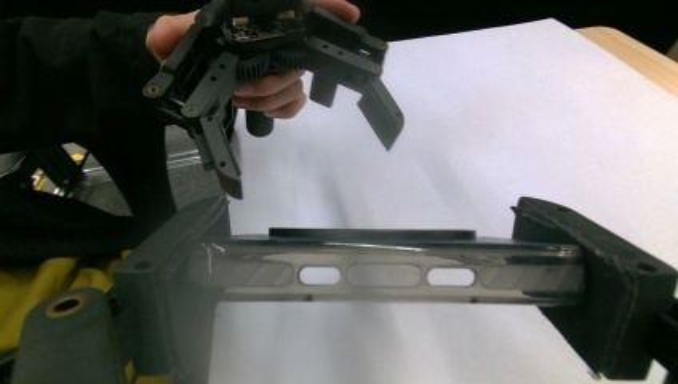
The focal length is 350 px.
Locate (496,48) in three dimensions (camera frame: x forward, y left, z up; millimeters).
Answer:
(493, -225, 203)

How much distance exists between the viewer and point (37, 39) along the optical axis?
32.3cm

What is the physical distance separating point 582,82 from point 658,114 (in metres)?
0.084

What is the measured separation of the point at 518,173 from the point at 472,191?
52mm

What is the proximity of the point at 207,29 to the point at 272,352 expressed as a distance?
0.675ft

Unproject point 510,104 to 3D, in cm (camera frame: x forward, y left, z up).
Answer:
(40.0, -20.0, 10.0)

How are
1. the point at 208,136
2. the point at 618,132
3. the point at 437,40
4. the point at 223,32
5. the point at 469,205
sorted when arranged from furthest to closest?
1. the point at 437,40
2. the point at 618,132
3. the point at 469,205
4. the point at 223,32
5. the point at 208,136

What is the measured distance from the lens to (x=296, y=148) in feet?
1.244

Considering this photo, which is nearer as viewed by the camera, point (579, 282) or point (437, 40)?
point (579, 282)

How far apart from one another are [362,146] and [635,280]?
12.43 inches

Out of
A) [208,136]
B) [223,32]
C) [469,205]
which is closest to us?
[208,136]

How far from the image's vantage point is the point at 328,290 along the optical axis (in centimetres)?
7.4

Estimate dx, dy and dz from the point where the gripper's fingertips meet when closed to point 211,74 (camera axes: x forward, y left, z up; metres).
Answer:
(0.072, 0.076, 0.069)

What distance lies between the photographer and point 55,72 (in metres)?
0.326

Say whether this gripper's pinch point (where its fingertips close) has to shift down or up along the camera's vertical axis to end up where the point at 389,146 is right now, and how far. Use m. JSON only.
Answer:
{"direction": "up", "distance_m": 0.035}

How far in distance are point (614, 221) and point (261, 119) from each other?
0.298 m

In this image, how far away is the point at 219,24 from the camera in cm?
19.7

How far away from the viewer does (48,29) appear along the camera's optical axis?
0.323 meters

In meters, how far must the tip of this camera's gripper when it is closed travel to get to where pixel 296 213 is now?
0.208

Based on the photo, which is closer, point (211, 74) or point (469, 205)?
point (211, 74)

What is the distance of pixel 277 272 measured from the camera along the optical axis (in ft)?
0.243

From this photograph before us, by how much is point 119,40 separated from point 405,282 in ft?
1.073

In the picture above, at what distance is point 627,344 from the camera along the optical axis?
0.219 ft

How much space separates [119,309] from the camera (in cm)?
6.3

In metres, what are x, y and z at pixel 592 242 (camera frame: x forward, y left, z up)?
(0.075, -0.055, -0.011)

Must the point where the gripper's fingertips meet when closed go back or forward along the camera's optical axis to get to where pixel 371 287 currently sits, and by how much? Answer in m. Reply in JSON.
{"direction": "back", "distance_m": 0.038}

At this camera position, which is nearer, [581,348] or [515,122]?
[581,348]
